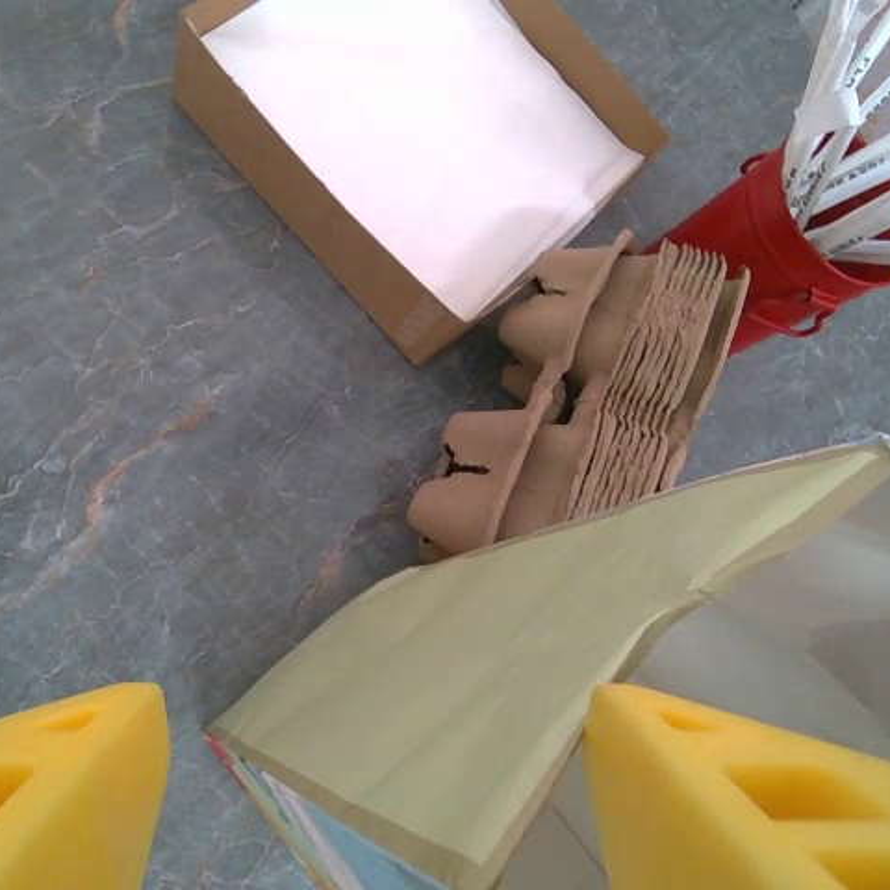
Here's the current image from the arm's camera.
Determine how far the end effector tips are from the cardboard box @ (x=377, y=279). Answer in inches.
~11.9 in

